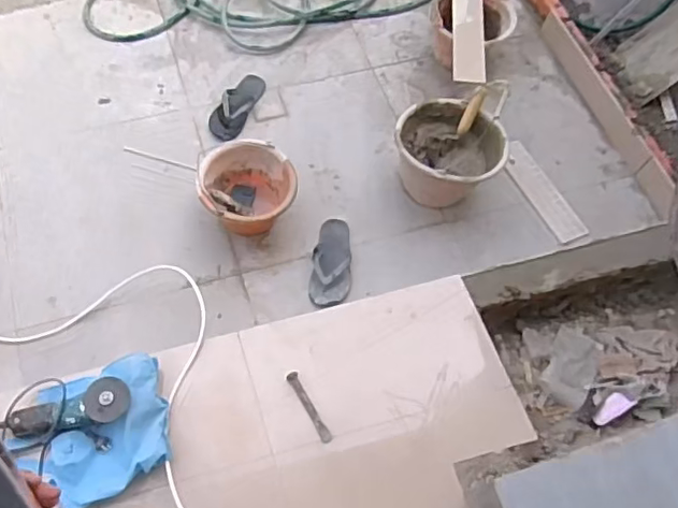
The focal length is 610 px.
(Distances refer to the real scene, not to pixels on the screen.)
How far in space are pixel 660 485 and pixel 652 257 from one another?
1.022m

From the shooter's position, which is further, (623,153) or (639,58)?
(639,58)

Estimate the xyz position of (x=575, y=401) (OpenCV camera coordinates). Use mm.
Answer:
(568, 365, 1572)

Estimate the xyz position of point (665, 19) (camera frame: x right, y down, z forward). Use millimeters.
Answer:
(1010, -733, 2126)

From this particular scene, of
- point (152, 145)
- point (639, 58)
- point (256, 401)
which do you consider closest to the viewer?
point (256, 401)

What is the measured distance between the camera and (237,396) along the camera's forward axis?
1.341 m

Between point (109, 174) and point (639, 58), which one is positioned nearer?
point (109, 174)

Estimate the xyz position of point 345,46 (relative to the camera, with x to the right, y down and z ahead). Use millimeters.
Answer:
(8, -660, 2005)

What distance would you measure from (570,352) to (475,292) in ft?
0.964

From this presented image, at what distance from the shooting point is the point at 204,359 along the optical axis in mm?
1369

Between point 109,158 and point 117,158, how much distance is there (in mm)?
25

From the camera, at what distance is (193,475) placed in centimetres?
127.6

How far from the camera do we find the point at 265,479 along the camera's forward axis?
4.195 ft

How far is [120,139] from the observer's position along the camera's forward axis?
174.6 cm

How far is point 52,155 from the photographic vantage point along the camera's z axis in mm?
1683

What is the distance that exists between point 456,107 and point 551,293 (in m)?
0.539

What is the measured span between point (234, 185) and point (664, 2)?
1.515m

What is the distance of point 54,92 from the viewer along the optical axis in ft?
5.796

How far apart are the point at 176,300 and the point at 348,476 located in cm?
57.6

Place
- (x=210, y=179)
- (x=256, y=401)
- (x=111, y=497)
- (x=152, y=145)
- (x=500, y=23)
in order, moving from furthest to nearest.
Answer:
(x=500, y=23) → (x=152, y=145) → (x=210, y=179) → (x=256, y=401) → (x=111, y=497)

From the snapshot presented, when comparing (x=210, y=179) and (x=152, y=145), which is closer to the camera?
(x=210, y=179)

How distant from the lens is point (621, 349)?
1611 millimetres

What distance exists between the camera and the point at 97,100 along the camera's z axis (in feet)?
5.870
